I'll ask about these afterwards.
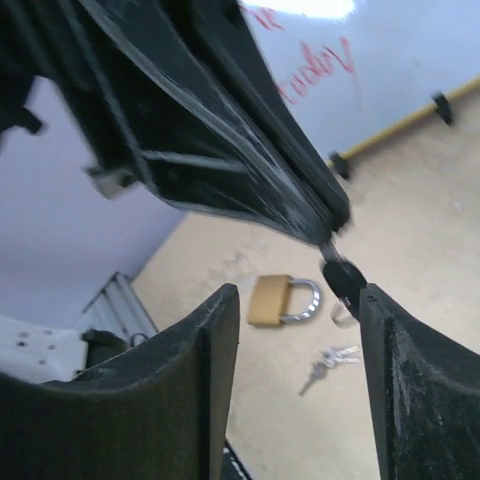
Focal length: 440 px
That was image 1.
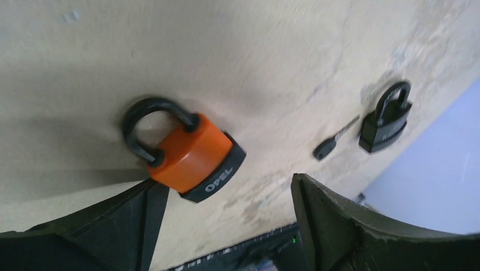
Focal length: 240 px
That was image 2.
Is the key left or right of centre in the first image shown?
Right.
